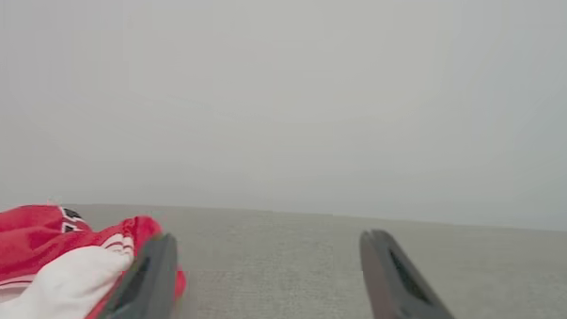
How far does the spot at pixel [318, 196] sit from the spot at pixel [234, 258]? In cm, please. 27cm.
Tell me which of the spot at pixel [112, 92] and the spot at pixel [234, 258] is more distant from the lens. The spot at pixel [112, 92].
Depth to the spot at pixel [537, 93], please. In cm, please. 60cm.
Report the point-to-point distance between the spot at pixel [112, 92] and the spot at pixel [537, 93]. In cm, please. 54cm.
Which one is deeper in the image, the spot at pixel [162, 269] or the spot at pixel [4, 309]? The spot at pixel [4, 309].
